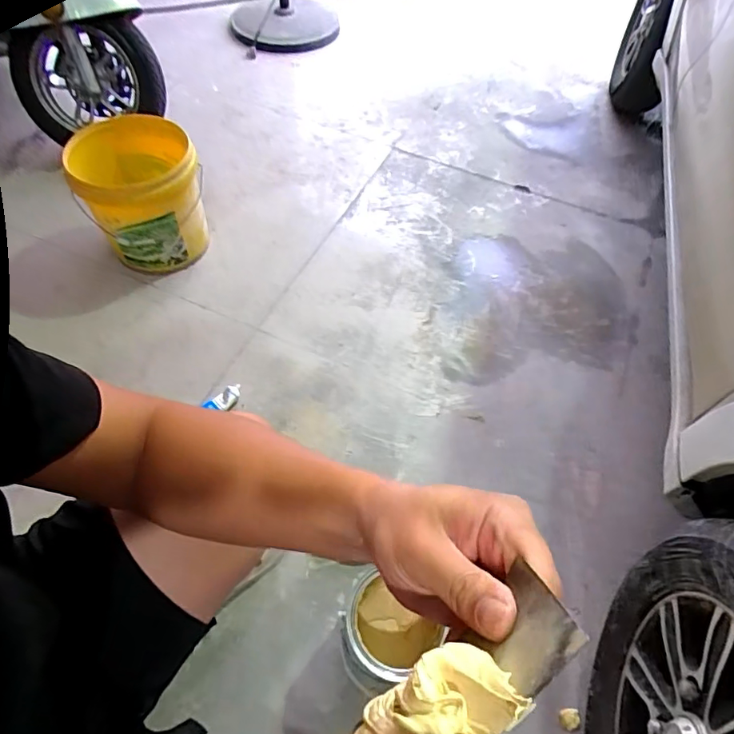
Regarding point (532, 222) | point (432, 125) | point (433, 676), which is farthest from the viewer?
point (432, 125)

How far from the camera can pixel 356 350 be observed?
106.2cm

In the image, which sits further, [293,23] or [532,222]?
[293,23]

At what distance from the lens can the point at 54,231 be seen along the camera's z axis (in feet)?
3.80

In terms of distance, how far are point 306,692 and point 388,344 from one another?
2.111ft

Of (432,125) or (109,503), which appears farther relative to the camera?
(432,125)

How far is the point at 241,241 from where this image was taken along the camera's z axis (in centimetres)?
122.8

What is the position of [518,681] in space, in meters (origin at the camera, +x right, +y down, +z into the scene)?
(0.052, 0.108, 0.171)

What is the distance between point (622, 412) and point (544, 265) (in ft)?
1.40

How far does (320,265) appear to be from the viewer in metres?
1.19

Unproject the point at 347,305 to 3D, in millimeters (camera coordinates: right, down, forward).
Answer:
(-44, -138, 1120)

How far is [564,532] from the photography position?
0.89 metres

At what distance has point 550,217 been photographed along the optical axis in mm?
1321

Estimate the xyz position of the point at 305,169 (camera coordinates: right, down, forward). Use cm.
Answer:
(-16.9, -54.1, 135.7)

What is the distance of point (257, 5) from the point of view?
1.50m

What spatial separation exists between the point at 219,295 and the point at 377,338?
373 millimetres

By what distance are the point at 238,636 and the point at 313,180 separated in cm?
105.9

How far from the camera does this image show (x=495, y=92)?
5.311ft

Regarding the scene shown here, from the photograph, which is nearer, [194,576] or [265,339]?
[194,576]

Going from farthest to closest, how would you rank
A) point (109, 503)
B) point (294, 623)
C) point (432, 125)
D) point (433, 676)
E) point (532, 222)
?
point (432, 125), point (532, 222), point (294, 623), point (109, 503), point (433, 676)

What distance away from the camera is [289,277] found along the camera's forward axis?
45.41 inches

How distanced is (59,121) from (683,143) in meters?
1.51

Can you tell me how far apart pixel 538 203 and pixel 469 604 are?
1.32m
